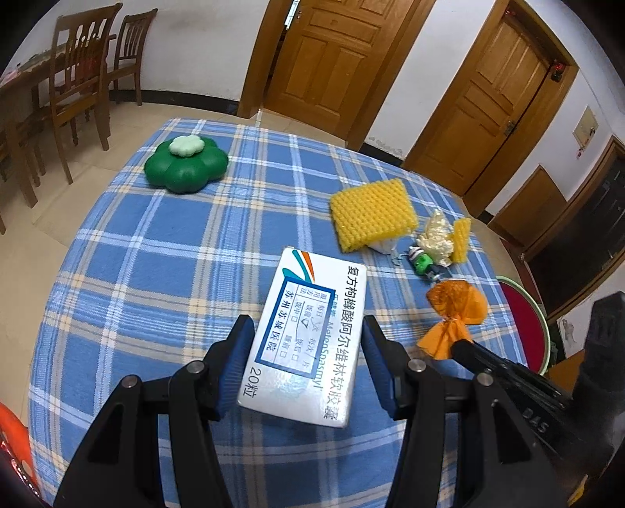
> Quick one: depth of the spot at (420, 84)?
About 118.4 cm from the camera.
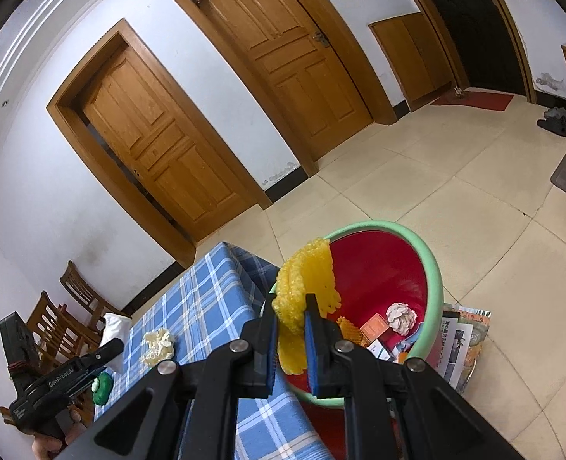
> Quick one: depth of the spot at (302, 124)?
About 188.9 cm from the camera.
